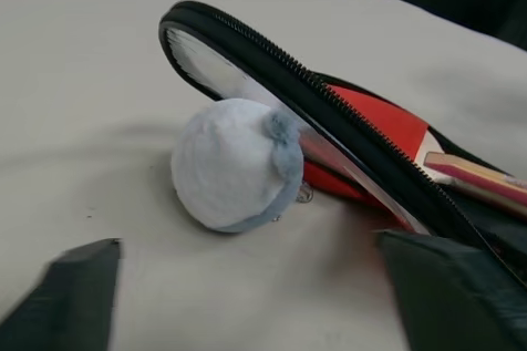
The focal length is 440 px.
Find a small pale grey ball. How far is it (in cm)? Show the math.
Location: (236, 163)
Edge pixels: (236, 97), (236, 233)
Size in pixels = 233 - 97 = 136 px
Actual size ≈ 6.5 cm
Distance = focal length · actual size / size in pixels = 440 · 6.5 / 136 = 21.0 cm
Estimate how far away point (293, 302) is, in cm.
20.4
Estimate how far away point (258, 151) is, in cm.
19.2
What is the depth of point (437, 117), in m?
0.39
